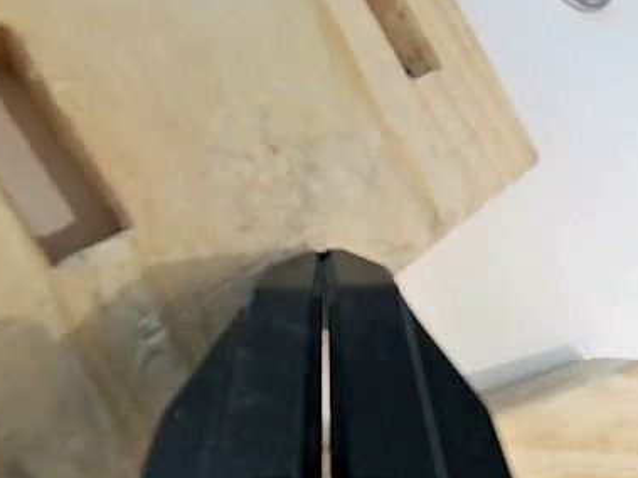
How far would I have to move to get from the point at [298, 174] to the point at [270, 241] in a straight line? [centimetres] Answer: Just about 1.7 cm.
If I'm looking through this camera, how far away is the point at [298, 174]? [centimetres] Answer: Close to 11.0 cm.
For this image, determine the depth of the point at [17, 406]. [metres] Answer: It's about 0.075 m away.
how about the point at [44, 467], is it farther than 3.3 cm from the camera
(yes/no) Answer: yes
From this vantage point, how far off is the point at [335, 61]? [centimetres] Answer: It's about 12.2 cm away.
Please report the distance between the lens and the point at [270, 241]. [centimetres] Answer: About 10.4 cm.
